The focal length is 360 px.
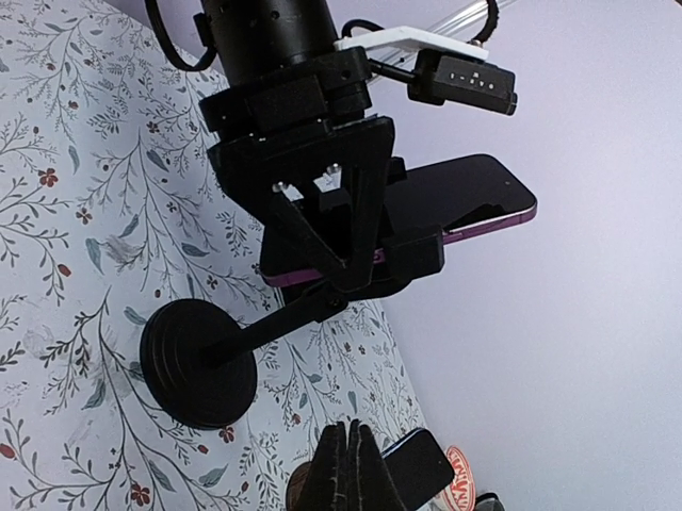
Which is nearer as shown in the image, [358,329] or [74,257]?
[74,257]

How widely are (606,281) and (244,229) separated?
569 mm

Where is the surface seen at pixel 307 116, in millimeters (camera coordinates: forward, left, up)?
(121, 12, 48)

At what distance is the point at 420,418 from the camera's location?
1.894 feet

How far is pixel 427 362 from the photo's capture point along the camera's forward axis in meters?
0.626

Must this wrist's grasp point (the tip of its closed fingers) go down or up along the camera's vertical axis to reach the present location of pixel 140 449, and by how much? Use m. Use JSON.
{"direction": "down", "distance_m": 0.080}

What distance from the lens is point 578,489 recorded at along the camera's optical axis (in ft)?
1.454

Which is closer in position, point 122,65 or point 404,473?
point 404,473

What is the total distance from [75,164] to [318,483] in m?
0.318

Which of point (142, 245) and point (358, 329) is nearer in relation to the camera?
point (142, 245)

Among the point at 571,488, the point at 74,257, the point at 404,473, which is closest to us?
the point at 74,257

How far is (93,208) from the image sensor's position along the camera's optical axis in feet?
0.828

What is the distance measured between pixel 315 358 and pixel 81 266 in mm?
284

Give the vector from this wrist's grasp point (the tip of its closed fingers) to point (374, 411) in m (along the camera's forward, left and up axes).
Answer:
(0.375, -0.042, -0.166)

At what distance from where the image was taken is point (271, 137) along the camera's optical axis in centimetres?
11.9

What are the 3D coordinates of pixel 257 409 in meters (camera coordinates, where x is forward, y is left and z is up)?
(0.306, 0.078, -0.142)

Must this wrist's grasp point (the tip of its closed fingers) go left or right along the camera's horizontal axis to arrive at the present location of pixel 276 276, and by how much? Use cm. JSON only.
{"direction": "left", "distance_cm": 3.3}

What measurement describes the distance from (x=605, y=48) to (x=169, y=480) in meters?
0.937

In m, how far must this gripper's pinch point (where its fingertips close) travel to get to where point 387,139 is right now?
0.101

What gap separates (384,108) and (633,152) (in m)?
0.528

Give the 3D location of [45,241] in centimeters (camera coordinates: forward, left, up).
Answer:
(20.2, 21.5, 0.9)

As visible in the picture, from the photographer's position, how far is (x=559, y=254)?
21.42 inches

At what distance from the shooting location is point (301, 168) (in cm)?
12.7

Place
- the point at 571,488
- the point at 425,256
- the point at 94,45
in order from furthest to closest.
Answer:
the point at 571,488
the point at 94,45
the point at 425,256

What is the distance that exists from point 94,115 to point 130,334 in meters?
0.225

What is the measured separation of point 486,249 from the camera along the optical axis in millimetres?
610

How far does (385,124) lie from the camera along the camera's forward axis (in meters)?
0.124
